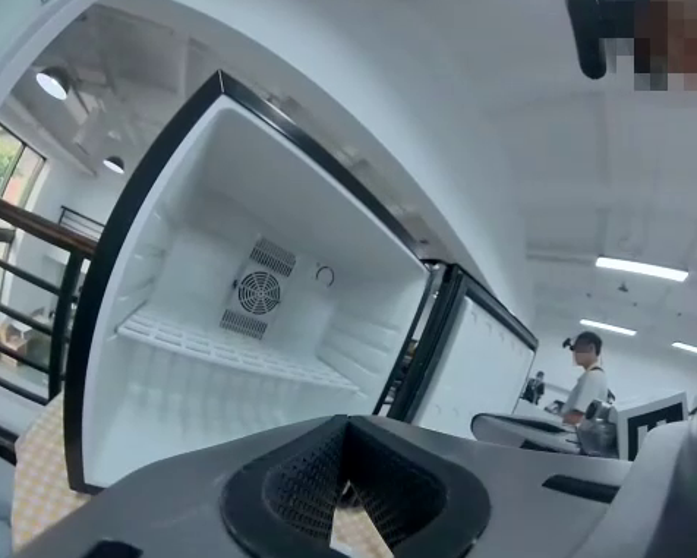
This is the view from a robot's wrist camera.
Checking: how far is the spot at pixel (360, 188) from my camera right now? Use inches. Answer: Close to 10.5 in.
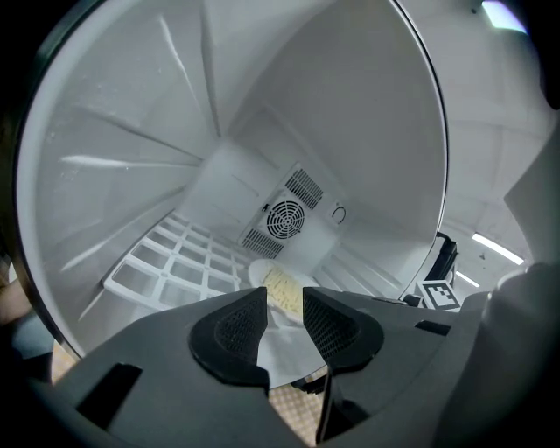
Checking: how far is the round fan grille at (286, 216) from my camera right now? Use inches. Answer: Close to 10.0 in.
